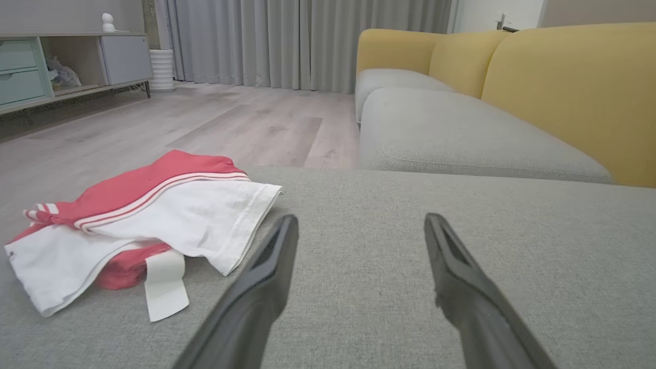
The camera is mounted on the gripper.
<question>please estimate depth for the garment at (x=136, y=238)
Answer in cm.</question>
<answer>Maybe 26.2 centimeters.</answer>
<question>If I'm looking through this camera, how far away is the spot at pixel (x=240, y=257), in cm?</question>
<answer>That's 27.5 centimeters.</answer>
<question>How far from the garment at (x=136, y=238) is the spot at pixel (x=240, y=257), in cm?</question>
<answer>It's about 8.0 centimeters.</answer>
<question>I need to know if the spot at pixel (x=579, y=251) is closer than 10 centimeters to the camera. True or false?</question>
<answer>False</answer>
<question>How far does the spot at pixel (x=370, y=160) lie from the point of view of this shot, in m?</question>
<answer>About 0.779 meters from the camera.</answer>
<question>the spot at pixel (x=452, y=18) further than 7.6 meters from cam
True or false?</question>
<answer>False</answer>
